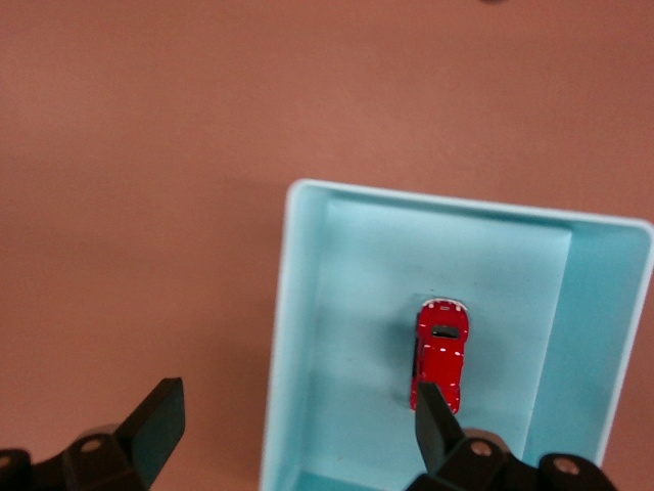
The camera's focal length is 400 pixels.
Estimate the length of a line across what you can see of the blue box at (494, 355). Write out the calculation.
Actual span: about 24.7 cm
Edges: (273, 334), (624, 368)
Span in the image = sqrt((624 - 273)^2 + (368 - 334)^2) = 353 px
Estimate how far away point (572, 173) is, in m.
0.34
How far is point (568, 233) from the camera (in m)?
0.35
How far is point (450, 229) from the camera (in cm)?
36.5
